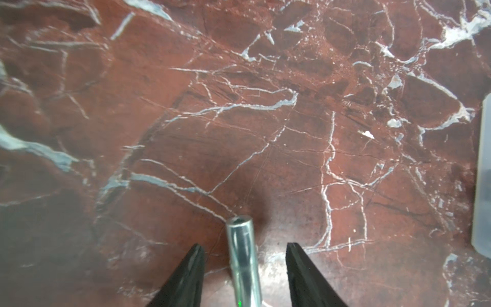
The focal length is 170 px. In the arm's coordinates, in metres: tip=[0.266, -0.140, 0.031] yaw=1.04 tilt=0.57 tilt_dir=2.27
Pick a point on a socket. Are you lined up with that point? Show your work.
Socket: at (243, 260)
Spot straight below the gripper: (243, 245)
Error right in the image ≈ 0.000 m
Error up in the image ≈ -0.008 m
Image right, in the arm's axes = (cos(yaw), sin(yaw)) = (cos(1.04), sin(1.04)) = (0.506, 0.862)
Image up, in the arm's axes = (-sin(yaw), cos(yaw)) = (-0.862, 0.506)
Move = error right × image right + error up × image up = 0.000 × (0.506, 0.862) + (-0.008) × (-0.862, 0.506) = (0.007, -0.004) m
New position = tip + move = (0.266, -0.140) + (0.007, -0.004) = (0.273, -0.144) m
Length of the move = √(0.007² + (-0.004)²) = 0.008 m
Lined up (within 0.02 m)? 0.008 < 0.02, so yes
